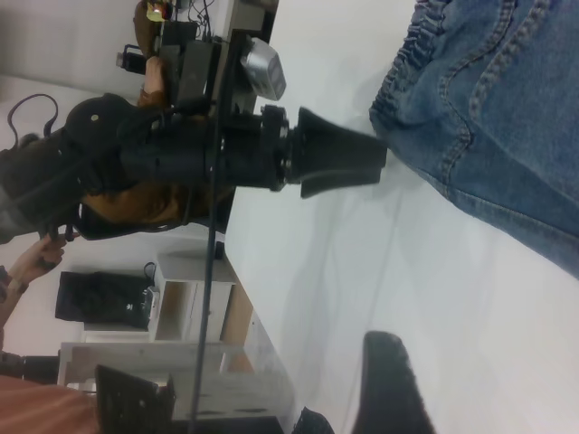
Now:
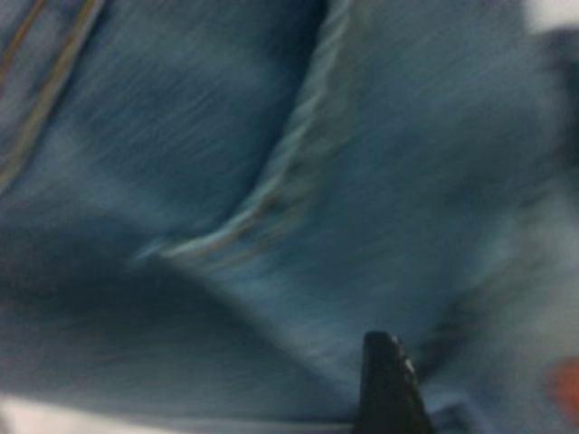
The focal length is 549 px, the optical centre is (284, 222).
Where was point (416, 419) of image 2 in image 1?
on the gripper
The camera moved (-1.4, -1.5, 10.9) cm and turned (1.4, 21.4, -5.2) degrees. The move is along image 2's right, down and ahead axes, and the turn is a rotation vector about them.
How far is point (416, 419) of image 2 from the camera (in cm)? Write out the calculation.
In image 1: it moves with the camera, so can't triangulate
Estimated depth ≈ 8.7 cm
